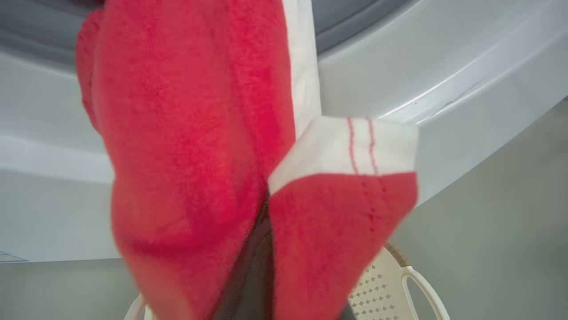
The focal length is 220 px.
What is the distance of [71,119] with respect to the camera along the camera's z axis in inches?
6.61

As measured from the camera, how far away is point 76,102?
0.159 m

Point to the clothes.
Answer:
(186, 156)

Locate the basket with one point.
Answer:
(381, 289)

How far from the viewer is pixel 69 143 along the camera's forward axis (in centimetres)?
18.1

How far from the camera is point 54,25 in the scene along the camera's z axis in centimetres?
12.4

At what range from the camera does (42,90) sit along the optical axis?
147 mm

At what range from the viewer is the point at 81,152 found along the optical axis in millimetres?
189
